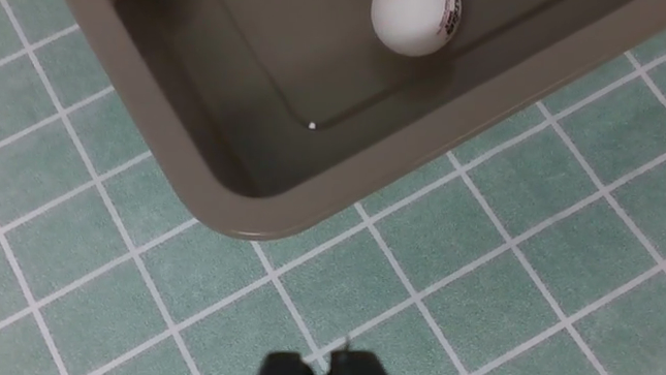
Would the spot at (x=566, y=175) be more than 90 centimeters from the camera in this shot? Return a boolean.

False

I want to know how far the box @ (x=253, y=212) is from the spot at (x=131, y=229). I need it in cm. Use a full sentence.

From the box @ (x=253, y=212) to the spot at (x=131, y=229) it is 11.4 centimeters.

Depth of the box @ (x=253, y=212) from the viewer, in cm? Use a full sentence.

Looking through the camera, the box @ (x=253, y=212) is about 31.2 centimeters away.

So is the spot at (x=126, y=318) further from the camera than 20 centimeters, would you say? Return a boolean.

True

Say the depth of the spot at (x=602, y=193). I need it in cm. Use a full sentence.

The spot at (x=602, y=193) has a depth from the camera of 41.2 centimeters.

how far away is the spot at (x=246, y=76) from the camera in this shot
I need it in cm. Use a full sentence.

In this image, the depth of the spot at (x=246, y=76) is roughly 43.4 centimeters.

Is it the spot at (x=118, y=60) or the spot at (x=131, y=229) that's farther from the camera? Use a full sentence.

Out of the spot at (x=118, y=60) and the spot at (x=131, y=229), the one further from the camera is the spot at (x=131, y=229).

